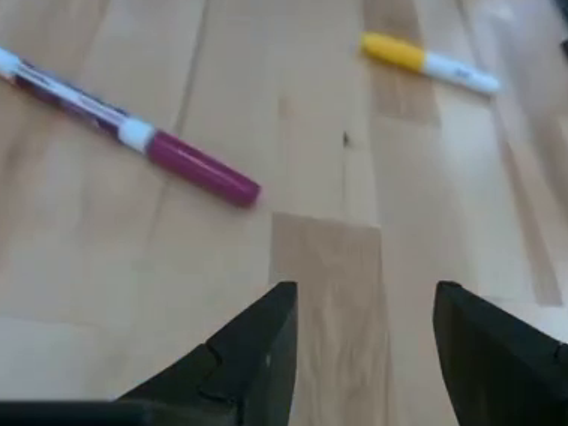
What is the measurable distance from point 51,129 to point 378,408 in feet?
0.525

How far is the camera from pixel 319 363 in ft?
0.540

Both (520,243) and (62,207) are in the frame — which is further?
(520,243)

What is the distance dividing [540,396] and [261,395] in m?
0.038

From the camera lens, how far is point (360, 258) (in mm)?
194

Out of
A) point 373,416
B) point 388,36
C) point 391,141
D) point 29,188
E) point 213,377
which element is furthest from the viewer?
point 388,36

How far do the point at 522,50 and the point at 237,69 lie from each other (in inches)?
8.49

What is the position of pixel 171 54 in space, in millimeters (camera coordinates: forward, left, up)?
(238, 53, 75)

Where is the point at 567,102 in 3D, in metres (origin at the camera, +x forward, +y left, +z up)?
(0.305, -0.187, 0.073)

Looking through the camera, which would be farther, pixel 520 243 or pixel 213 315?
pixel 520 243

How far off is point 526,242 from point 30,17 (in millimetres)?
252

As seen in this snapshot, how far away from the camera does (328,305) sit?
0.179 m

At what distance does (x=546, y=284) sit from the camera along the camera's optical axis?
21.0cm

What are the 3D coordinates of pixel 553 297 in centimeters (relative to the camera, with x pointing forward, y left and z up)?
(20.6, -12.1, -3.8)

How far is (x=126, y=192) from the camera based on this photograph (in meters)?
0.187

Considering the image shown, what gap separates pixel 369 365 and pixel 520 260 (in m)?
0.097

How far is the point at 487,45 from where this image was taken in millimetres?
322

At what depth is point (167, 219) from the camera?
18.4cm

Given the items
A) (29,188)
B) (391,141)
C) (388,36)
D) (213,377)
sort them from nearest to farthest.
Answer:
(213,377) < (29,188) < (391,141) < (388,36)

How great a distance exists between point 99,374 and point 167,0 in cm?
19.6

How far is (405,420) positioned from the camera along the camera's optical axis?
0.523 ft

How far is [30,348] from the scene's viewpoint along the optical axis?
0.148m

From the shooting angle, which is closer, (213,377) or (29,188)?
(213,377)
